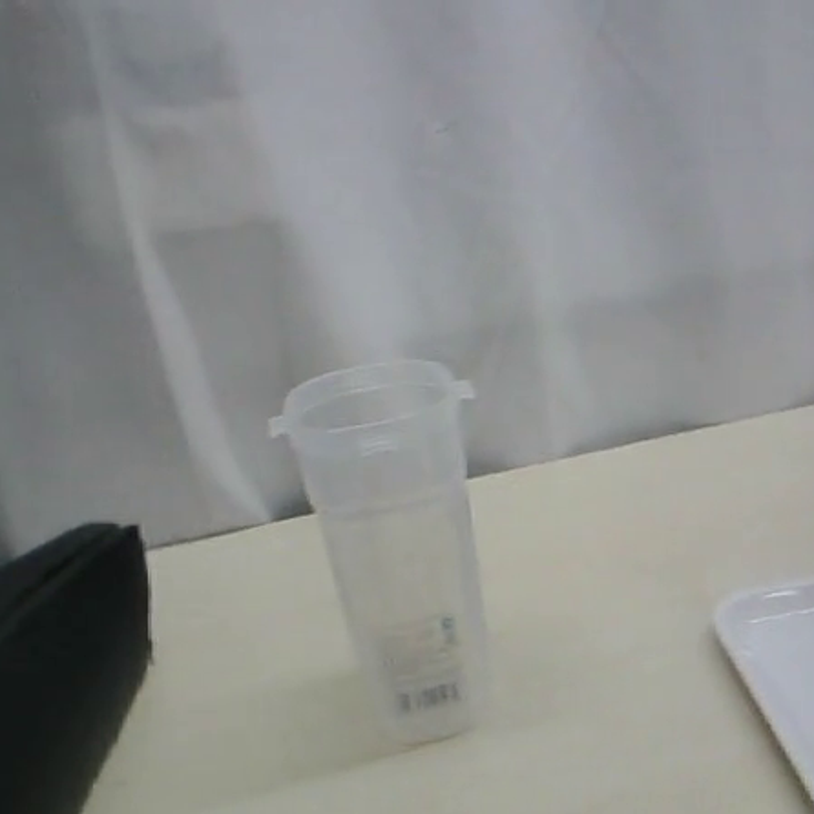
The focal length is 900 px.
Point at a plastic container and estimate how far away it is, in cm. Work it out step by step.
Position in the image: (391, 550)
Opposite edges: (368, 365), (388, 728)
Size in the image = √((388 - 368)² + (728 - 365)²) = 364 px
Physical size ≈ 17.2 cm
Distance = focal length × physical size / size in the image = 900 × 17.2 / 364 = 42.5 cm
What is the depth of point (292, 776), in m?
0.422
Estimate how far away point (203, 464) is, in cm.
62.9
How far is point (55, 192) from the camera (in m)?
0.549
